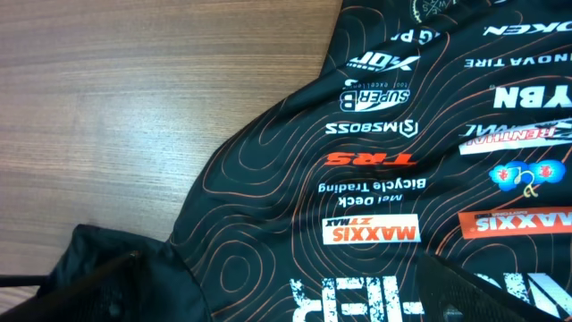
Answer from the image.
**Is the dark sleeve fabric located at [342, 189] inside 4 in of the manipulator's finger tips? True or false?**
False.

